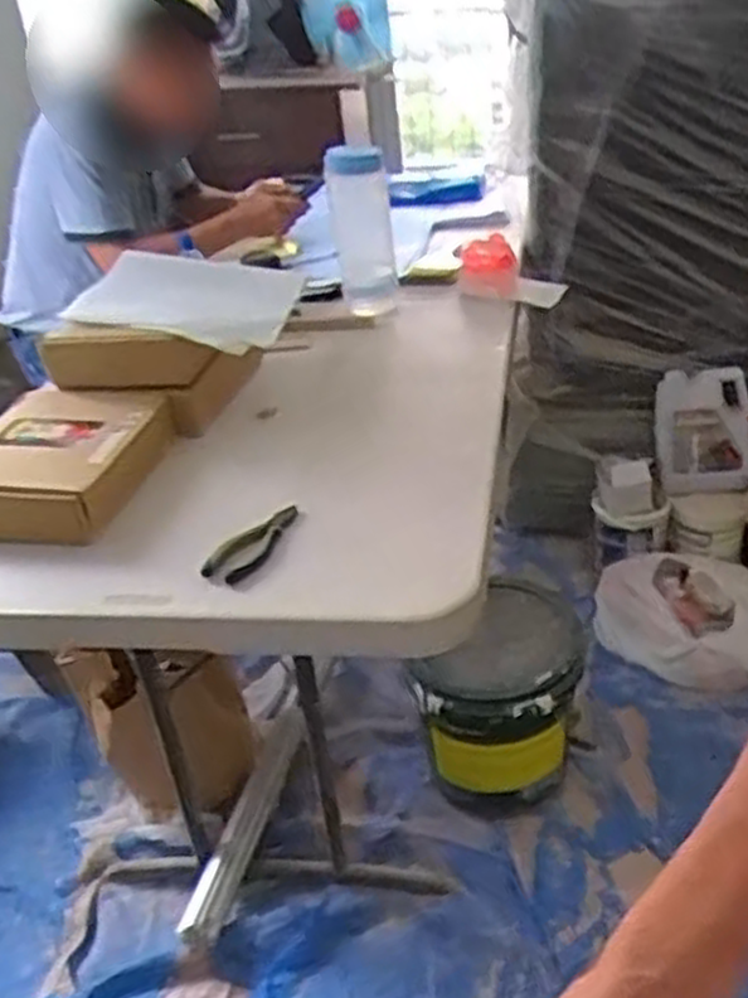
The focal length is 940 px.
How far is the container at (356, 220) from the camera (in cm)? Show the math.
Opposite edges: (350, 146), (375, 315)
True span parallel to the image plane ≈ 30.1 cm
Span in the image = sqrt((375 - 350)^2 + (315 - 146)^2) = 171 px
Distance from the camera = focal length * true span / span in the image = 940 * 30.1 / 171 = 165.5 cm
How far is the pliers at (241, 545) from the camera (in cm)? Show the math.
Opposite edges: (205, 578), (297, 507)
True span parallel to the image plane ≈ 13.8 cm
Span in the image = sqrt((297 - 205)^2 + (578 - 507)^2) = 116 px
Distance from the camera = focal length * true span / span in the image = 940 * 13.8 / 116 = 111.8 cm
